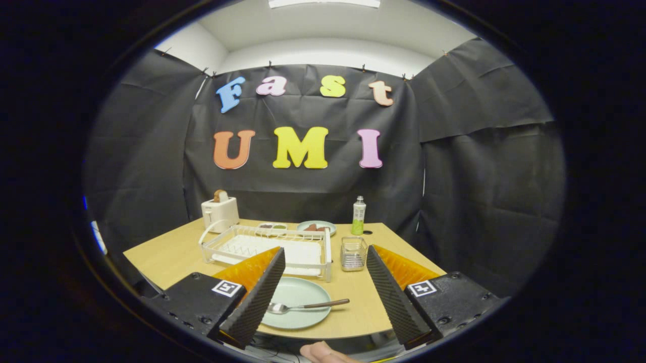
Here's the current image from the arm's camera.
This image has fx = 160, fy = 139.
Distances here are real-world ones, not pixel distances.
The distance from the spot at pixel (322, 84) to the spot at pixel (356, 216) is 1101 mm.
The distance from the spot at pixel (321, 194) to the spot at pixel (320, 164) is 222 mm.
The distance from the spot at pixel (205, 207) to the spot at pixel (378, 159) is 1066 mm.
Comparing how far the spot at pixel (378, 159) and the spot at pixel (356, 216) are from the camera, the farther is the spot at pixel (378, 159).
